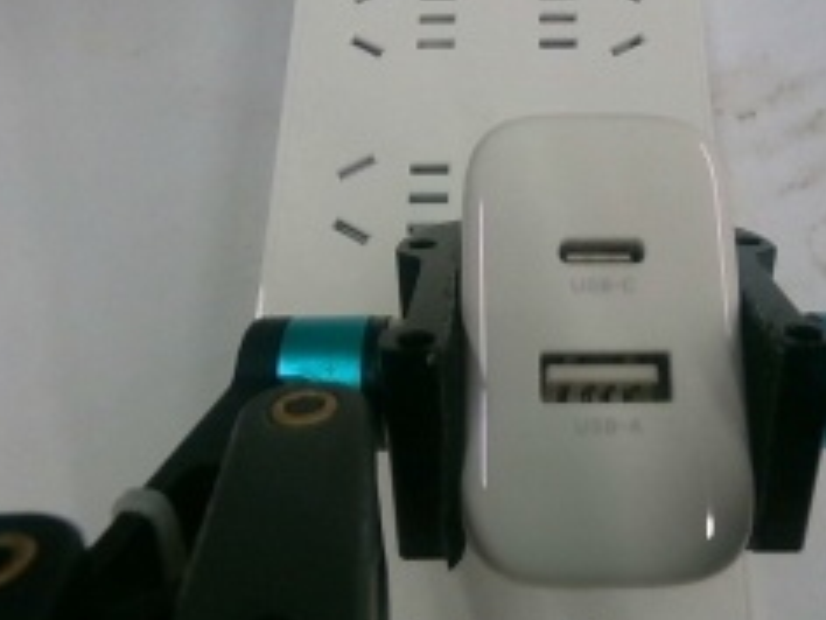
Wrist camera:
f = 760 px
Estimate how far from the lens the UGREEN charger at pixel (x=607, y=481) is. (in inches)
The depth is 3.5 in.
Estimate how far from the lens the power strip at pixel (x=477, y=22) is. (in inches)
The depth is 6.2 in.
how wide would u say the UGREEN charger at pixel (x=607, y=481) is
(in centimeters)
3.2 cm or so.
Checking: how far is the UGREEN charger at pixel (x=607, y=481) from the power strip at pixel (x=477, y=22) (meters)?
approx 0.109 m
